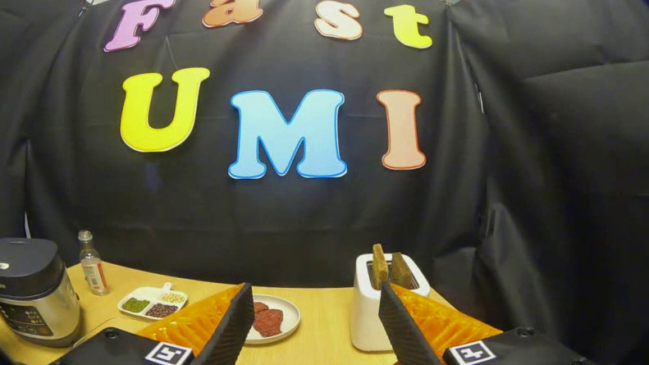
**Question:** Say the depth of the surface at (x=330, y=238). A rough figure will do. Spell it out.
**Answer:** Seventy-seven centimetres.

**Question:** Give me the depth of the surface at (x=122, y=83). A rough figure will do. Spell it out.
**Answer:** Sixty-three centimetres.

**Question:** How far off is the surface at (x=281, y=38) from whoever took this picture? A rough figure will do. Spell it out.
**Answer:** Seventy-five centimetres.

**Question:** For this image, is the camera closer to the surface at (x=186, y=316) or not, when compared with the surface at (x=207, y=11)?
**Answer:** Yes.

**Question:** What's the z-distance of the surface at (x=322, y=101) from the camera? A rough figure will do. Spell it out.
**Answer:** Seventy-seven centimetres.

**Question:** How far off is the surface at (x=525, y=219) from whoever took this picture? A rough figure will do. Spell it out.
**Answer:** Sixty-four centimetres.

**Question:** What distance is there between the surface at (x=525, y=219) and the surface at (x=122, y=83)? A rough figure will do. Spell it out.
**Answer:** One hundred forty centimetres.

